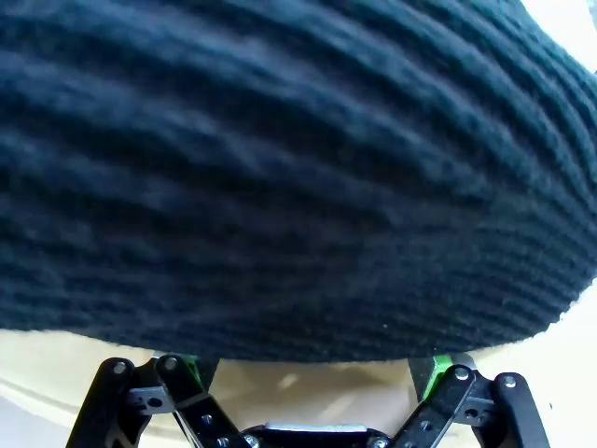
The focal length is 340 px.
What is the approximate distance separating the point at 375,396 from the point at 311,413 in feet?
0.151

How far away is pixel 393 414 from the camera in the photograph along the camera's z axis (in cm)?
20.8

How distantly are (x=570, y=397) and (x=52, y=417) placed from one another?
434 mm

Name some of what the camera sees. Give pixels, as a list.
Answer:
- sleeve (281, 167)

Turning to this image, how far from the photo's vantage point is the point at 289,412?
0.211 m

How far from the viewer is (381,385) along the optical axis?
0.210 metres

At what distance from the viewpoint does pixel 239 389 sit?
22.1cm

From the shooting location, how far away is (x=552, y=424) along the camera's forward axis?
0.186 m

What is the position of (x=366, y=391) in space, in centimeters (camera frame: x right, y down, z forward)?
(4.6, 11.2, 21.2)

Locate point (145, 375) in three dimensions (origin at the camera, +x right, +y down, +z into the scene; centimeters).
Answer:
(-5.6, 5.3, 10.6)

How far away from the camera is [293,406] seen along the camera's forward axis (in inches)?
8.42

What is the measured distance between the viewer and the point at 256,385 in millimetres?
223

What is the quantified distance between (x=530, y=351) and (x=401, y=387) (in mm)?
124

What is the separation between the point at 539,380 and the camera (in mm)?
212
